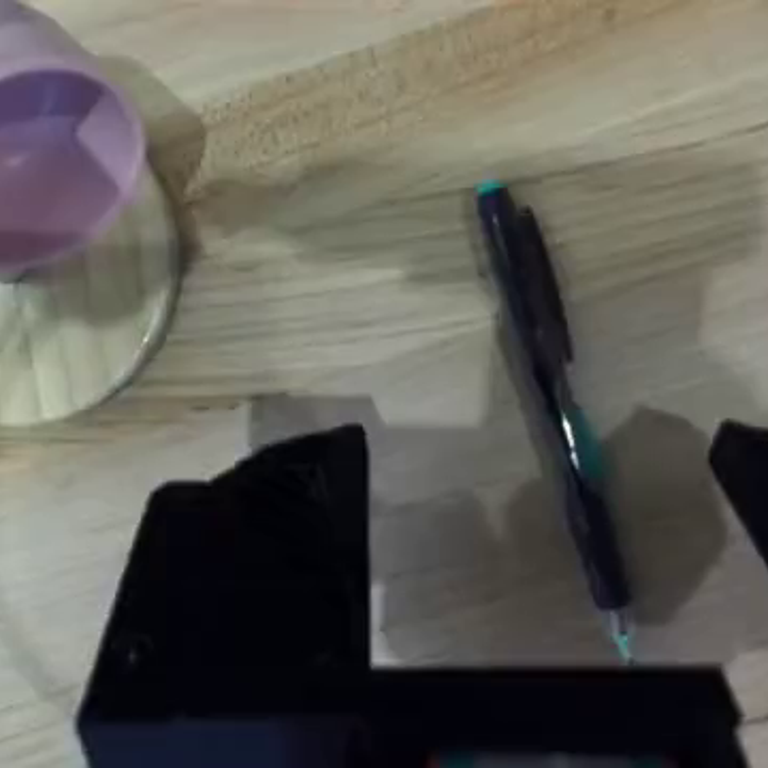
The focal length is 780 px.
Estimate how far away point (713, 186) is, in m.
0.230
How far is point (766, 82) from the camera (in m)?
0.228
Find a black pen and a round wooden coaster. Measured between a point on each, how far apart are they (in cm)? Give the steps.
Black pen: pixel (515, 246), depth ≈ 22.4 cm
Round wooden coaster: pixel (13, 353), depth ≈ 23.4 cm
Offset across the image ≈ 15.2 cm
Depth offset = 23.4 − 22.4 = 1.0 cm
Total distance = √(offset across the image² + depth offset²) = √(15.2² + 1.0²) = 15.2 cm
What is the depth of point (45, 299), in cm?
23.3
